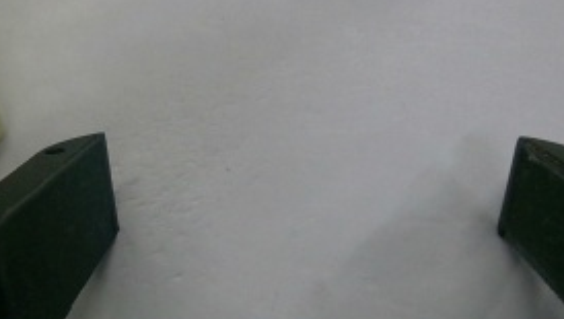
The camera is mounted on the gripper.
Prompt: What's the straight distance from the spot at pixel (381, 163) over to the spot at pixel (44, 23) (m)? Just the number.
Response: 0.10

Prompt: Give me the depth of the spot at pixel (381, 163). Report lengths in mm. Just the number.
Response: 110

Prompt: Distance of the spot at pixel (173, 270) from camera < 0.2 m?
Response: Yes

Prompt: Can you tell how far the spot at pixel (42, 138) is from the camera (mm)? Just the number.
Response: 110

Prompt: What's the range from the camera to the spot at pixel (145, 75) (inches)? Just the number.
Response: 5

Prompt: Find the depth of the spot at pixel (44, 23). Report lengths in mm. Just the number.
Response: 126

